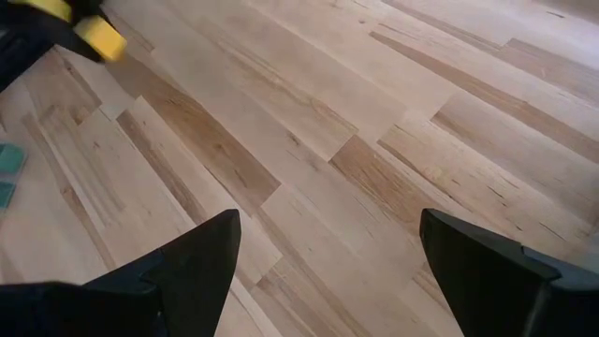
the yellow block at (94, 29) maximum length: 2.1 in
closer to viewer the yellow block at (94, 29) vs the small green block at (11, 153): the yellow block
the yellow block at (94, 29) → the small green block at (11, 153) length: 8.5 in
